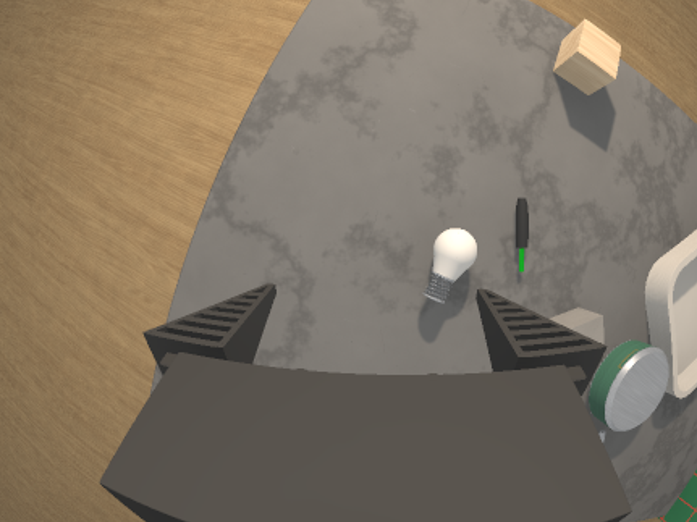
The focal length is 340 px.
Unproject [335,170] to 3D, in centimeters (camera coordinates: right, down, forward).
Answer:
(-1.0, -6.4, 23.6)

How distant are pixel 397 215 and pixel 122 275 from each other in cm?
106.5

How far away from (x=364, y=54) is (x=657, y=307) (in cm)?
34.2

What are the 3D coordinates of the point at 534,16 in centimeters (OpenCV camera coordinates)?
(16.5, -21.6, 21.7)

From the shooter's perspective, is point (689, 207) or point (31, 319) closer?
point (689, 207)

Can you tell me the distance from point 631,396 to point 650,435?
13.9 centimetres

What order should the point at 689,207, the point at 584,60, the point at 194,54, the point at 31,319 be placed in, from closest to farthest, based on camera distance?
the point at 584,60 < the point at 689,207 < the point at 194,54 < the point at 31,319

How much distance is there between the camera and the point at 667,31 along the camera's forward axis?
0.791 m

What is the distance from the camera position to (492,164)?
0.760 feet

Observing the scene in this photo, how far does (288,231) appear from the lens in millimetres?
241

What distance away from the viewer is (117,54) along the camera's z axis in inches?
35.27

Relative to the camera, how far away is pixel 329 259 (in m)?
0.242

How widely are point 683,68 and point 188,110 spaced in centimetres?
203.1

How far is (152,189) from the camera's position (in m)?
0.931

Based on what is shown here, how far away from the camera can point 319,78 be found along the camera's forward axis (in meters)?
0.231

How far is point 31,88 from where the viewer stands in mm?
918

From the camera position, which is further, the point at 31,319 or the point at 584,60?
the point at 31,319
